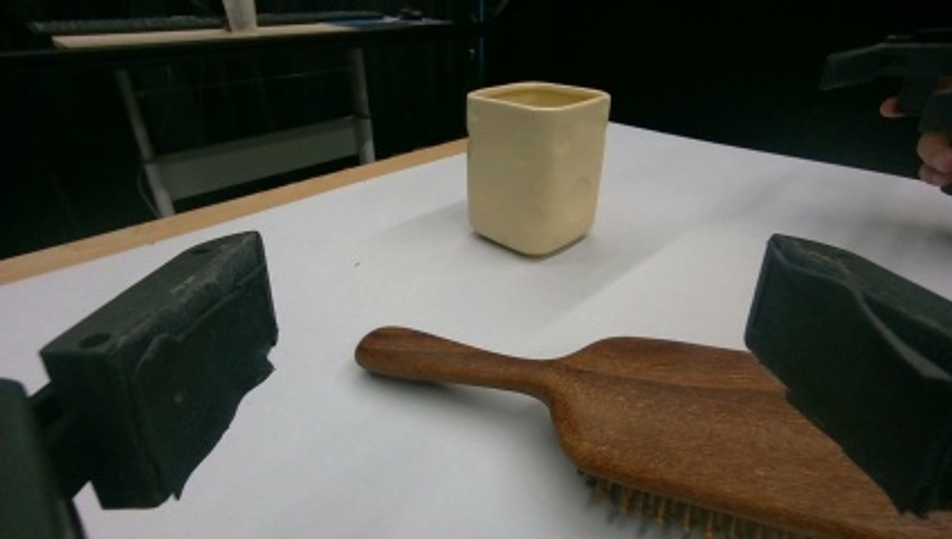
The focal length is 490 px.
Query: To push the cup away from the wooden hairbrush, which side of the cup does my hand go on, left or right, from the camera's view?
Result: Right
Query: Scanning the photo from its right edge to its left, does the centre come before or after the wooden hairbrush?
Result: After
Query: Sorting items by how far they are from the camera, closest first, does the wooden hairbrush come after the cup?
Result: No
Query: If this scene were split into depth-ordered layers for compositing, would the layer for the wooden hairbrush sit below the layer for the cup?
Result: No
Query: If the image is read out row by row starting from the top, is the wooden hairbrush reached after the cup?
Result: Yes
